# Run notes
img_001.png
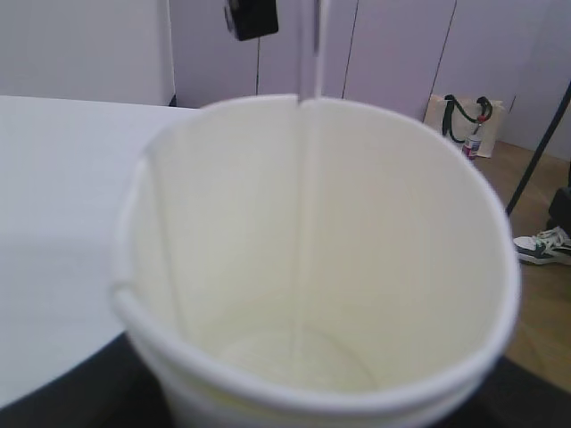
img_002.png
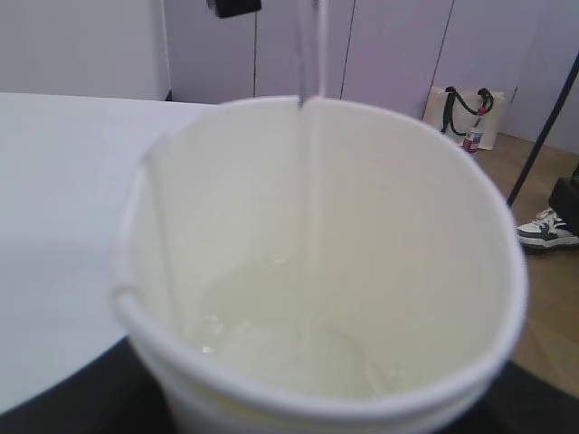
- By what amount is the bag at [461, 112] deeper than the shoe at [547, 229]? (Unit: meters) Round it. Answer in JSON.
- {"result_m": 0.4}
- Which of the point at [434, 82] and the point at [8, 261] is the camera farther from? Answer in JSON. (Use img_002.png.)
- {"result": "point at [434, 82]"}
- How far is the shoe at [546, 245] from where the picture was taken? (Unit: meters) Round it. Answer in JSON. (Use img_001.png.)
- {"result_m": 1.4}
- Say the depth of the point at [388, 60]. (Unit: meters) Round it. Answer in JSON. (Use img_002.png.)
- {"result_m": 1.6}
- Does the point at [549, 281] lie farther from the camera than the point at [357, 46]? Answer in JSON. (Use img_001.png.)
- {"result": false}
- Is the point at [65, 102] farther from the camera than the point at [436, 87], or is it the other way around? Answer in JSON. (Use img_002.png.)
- {"result": "point at [436, 87]"}
